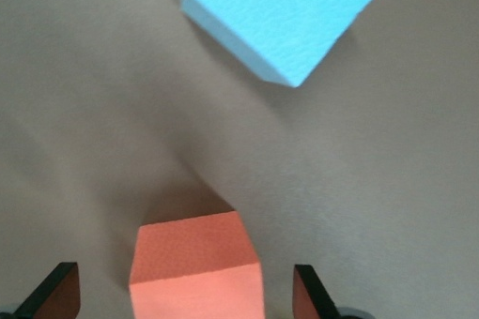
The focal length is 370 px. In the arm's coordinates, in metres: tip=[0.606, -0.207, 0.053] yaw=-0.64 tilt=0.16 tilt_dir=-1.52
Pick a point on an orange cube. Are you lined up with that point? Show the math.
Orange cube: pixel (197, 294)
Spot straight below the gripper: (185, 281)
Offset right in the image: about 0.005 m
Offset up in the image: about -0.007 m
Image right, in the arm's axes = (cos(yaw), sin(yaw)) = (cos(-0.64), sin(-0.64)) = (0.802, -0.597)
Image up, in the arm's axes = (-sin(yaw), cos(yaw)) = (0.597, 0.802)
Move = offset right * image right + offset up * image up = 0.005 * (0.802, -0.597) + (-0.007) * (0.597, 0.802) = (0.000, -0.009) m
Target = tip + move = (0.606, -0.207) + (0.000, -0.009) = (0.606, -0.216) m
Length of the move = sqrt(0.000^2 + (-0.009)^2) = 0.009 m
Lined up (within 0.02 m)? 0.009 < 0.02, so yes
